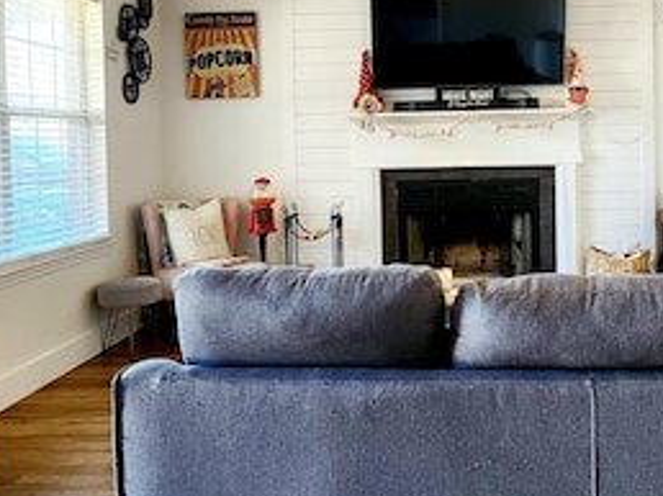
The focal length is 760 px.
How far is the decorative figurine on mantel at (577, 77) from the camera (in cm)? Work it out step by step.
Endpoints: (576, 49), (576, 107)
Real span ≈ 38.5 cm
Span in the image = 107 − 49 = 58 px
Depth = focal length × real span ÷ span in the image = 760 × 38.5 ÷ 58 = 504.5 cm
